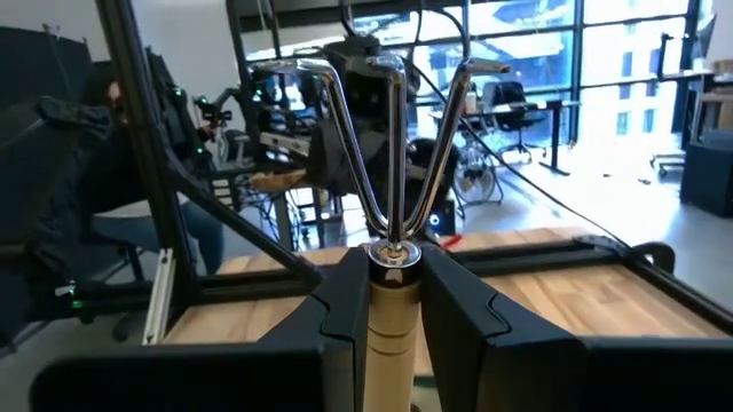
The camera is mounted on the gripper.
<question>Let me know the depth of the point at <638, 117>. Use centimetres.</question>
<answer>Close to 413.5 cm.</answer>
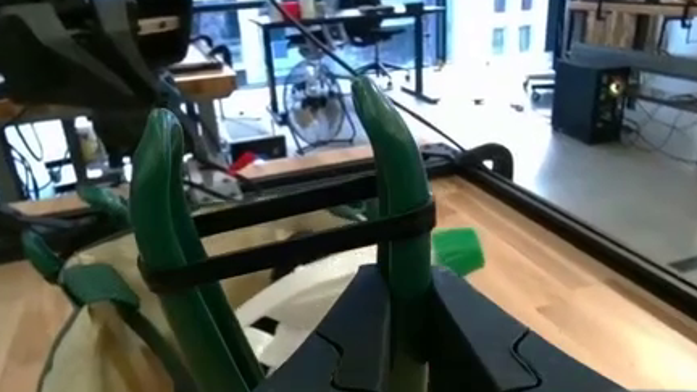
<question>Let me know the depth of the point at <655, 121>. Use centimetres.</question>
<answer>Close to 320.2 cm.</answer>
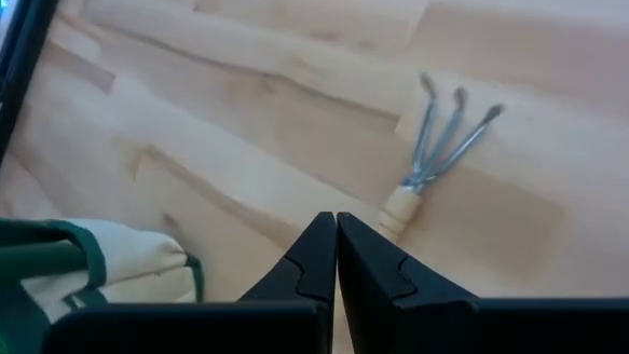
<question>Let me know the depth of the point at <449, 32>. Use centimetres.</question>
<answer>Close to 20.2 cm.</answer>
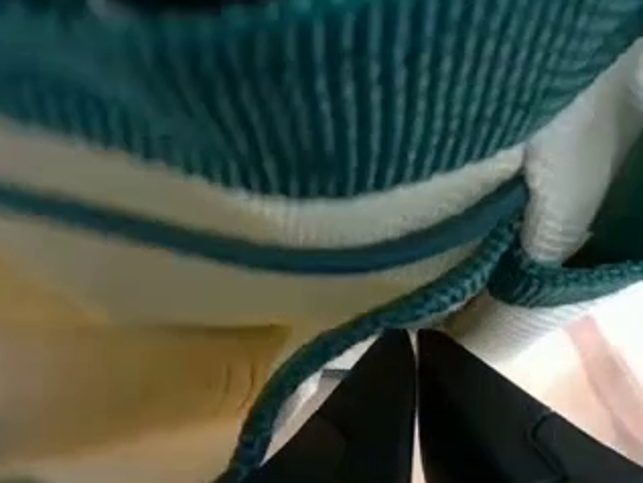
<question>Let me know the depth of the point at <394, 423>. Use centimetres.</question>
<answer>Close to 7.2 cm.</answer>
